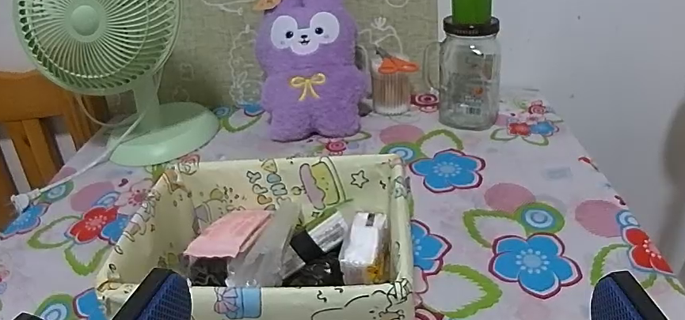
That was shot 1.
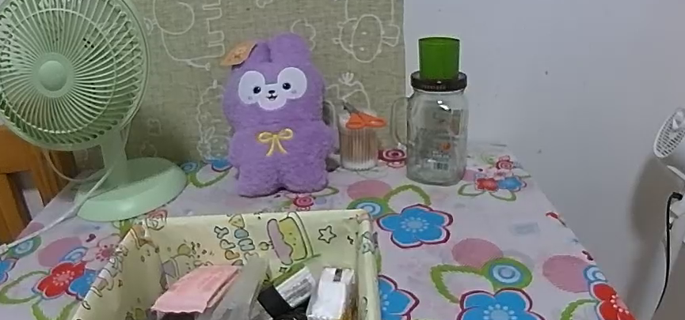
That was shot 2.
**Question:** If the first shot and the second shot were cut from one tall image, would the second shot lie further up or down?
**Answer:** up

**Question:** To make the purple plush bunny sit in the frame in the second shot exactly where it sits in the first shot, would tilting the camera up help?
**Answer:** no

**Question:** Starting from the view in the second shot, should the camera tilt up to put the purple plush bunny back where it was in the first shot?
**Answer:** no

